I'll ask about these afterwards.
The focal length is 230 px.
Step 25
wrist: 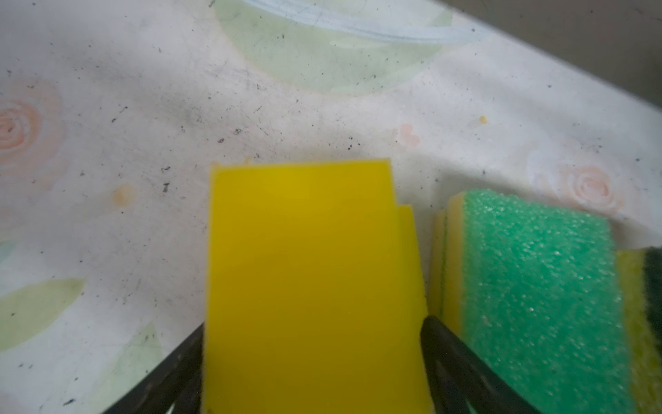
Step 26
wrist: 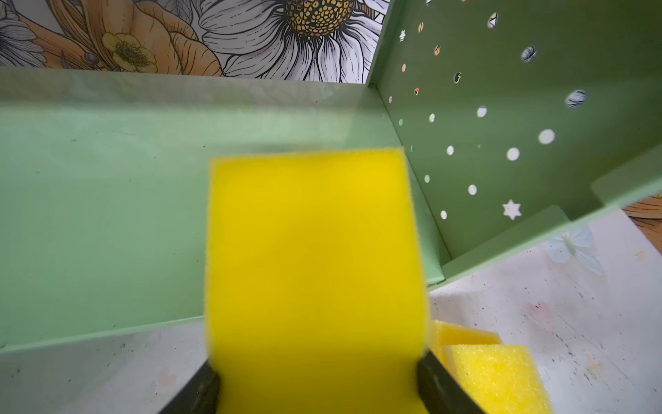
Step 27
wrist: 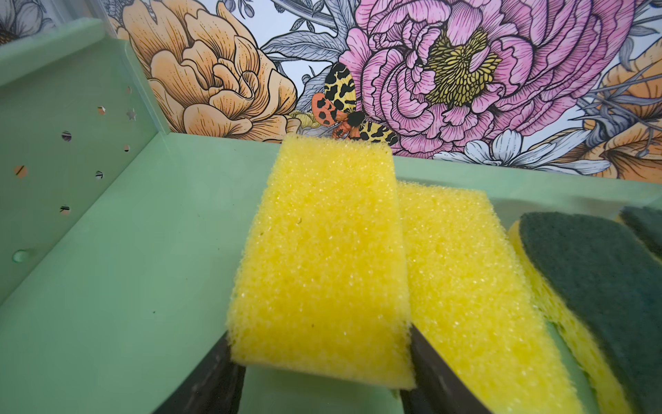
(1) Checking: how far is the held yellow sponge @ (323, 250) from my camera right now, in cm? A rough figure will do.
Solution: 10 cm
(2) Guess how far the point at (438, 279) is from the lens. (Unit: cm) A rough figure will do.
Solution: 12 cm
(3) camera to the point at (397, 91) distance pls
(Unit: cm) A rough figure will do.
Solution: 34 cm
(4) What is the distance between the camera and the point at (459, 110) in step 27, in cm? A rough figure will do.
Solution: 35 cm
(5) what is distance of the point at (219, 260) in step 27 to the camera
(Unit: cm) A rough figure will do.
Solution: 14 cm
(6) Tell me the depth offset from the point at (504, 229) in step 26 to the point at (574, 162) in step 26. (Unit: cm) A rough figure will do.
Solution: -3 cm
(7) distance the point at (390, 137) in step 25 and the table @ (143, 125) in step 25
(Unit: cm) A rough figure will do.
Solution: 16 cm
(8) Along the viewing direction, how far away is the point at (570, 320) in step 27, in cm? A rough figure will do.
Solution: 12 cm
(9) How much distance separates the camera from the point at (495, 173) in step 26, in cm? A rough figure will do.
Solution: 13 cm
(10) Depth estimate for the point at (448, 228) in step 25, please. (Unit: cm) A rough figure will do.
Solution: 12 cm
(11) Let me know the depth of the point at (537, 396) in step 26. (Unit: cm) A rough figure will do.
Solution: 18 cm
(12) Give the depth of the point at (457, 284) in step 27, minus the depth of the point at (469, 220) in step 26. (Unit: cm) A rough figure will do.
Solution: -3 cm
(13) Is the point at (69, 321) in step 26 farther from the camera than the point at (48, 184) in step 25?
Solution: No
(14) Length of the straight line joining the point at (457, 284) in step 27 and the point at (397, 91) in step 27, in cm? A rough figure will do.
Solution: 30 cm
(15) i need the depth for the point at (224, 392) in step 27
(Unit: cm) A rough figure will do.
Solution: 8 cm
